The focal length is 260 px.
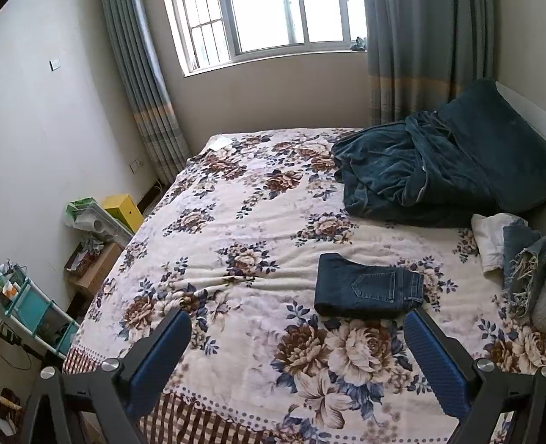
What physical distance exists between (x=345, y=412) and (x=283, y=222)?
67.0 centimetres

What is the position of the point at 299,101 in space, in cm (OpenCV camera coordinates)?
(16.5, -81.5, 160.6)

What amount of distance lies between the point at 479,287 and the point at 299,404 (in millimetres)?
627

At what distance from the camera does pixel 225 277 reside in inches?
31.81

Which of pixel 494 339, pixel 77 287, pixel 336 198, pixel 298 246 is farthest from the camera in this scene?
pixel 77 287

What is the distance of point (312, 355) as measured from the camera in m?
0.58

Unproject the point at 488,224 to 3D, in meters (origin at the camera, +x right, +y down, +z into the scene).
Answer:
(0.737, 0.000, 0.659)

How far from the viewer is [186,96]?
1780 millimetres

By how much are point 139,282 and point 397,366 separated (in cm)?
89.1

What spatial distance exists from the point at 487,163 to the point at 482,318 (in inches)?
23.48

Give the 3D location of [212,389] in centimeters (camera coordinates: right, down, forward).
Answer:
(-16.2, 41.6, 54.0)

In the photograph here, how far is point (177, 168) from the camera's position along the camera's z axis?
212.9 centimetres

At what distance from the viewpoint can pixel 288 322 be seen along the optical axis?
0.66m

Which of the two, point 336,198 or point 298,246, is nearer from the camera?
point 298,246

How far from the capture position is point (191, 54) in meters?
1.66

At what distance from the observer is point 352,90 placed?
57.30 inches

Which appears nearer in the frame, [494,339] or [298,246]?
[494,339]

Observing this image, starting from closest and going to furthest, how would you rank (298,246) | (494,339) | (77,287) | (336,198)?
1. (494,339)
2. (298,246)
3. (336,198)
4. (77,287)

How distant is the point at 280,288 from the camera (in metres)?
0.75

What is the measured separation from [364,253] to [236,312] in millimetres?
435

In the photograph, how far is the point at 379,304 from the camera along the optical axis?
0.61m

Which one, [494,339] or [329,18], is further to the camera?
[329,18]

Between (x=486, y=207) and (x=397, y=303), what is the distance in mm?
534
